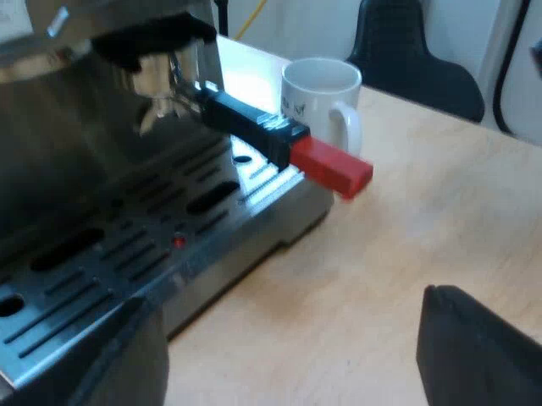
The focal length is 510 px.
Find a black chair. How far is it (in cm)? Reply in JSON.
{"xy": [415, 59], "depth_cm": 115.1}
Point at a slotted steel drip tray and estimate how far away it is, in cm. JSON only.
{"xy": [127, 245], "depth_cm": 37.3}
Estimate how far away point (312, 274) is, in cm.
43.6
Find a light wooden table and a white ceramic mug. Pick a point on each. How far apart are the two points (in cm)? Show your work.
Light wooden table: pixel (406, 245), depth ≈ 46.7 cm
White ceramic mug: pixel (318, 101), depth ≈ 49.6 cm
Difference across the image ≈ 15.8 cm
Depth difference = 49.6 − 46.7 = 2.9 cm
Distance = √(difference across the image² + depth difference²) = √(15.8² + 2.9²) = 16.1 cm
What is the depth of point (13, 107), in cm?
33.7
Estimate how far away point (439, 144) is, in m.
0.60
